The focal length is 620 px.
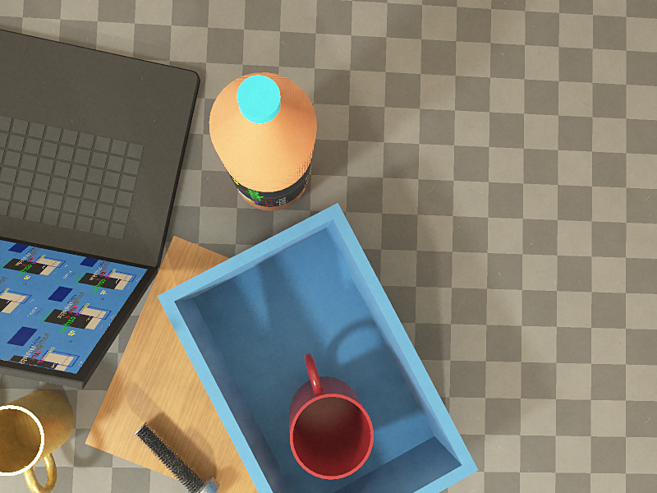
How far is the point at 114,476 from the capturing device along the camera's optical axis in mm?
708

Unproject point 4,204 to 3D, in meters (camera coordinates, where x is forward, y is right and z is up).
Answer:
(0.705, -0.369, 0.048)

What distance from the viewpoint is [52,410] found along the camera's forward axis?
2.175 feet

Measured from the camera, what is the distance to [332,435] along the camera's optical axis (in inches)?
28.32

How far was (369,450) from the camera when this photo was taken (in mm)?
613

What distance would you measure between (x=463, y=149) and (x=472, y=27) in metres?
0.154

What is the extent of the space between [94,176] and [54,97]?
103 mm

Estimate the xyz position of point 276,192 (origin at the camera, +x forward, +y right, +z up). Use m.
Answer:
(0.593, -0.050, 0.051)

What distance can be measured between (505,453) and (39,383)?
0.549 m

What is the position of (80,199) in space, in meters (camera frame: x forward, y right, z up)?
(0.712, -0.284, 0.054)

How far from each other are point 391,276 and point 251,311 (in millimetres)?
171

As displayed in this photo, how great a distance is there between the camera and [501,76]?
30.12 inches

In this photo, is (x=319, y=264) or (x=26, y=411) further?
(x=319, y=264)

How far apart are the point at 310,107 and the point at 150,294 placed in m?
0.336

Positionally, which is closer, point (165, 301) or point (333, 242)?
point (165, 301)

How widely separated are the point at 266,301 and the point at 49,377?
0.270 m

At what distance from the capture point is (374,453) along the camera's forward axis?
2.379ft

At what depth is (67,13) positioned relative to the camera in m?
0.736

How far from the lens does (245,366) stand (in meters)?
0.722

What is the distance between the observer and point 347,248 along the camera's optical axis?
624 mm
